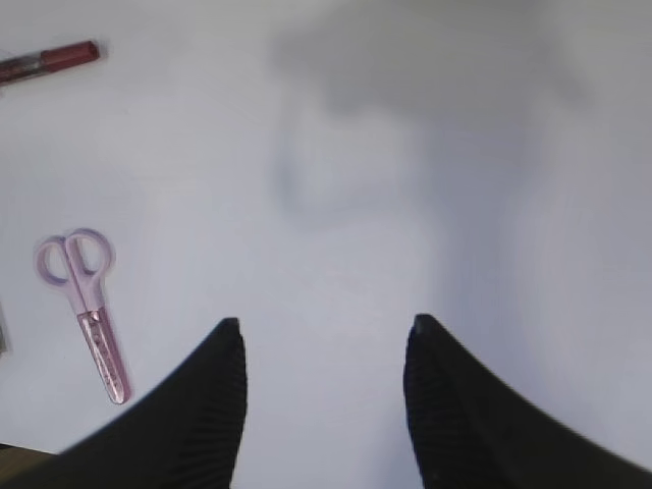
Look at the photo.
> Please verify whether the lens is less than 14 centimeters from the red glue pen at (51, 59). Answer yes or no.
no
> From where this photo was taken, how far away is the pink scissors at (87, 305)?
~34.5 centimeters
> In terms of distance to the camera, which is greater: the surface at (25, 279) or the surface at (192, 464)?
the surface at (25, 279)
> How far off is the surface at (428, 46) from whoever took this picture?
~30.2 centimeters
